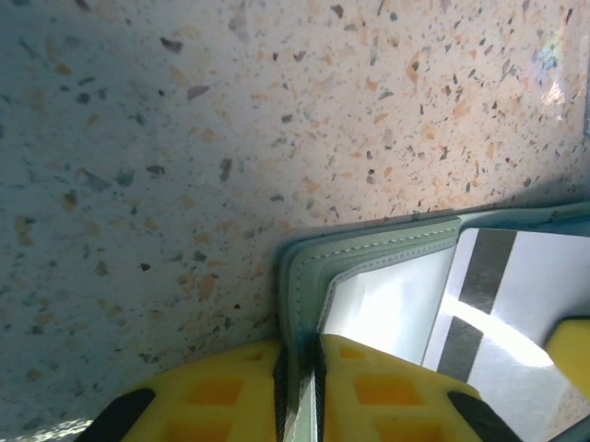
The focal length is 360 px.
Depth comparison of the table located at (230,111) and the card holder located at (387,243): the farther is the card holder.
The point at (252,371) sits 7 cm from the camera.
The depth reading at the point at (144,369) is 7 cm.
